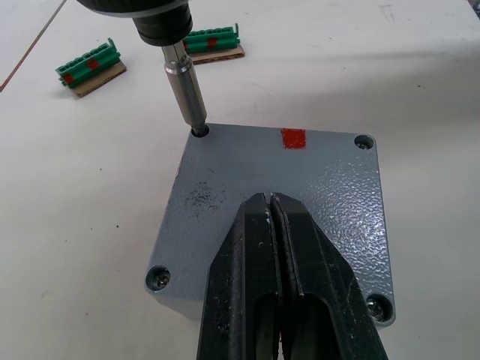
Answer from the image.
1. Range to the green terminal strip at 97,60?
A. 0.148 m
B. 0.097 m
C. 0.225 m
C
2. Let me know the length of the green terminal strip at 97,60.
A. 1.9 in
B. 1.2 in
A
